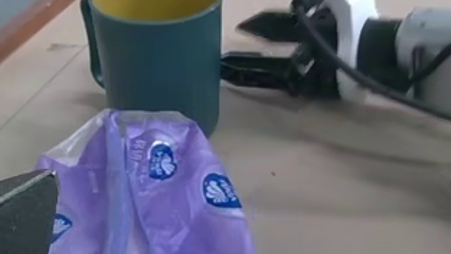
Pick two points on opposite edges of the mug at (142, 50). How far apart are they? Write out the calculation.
Physical size ≈ 7.8 cm
Endpoints: (91, 49), (219, 53)
Apparent size = √((219 − 91)² + (53 − 49)²) = 128 px
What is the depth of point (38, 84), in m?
0.449
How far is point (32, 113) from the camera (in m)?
0.418
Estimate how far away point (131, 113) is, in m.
0.322
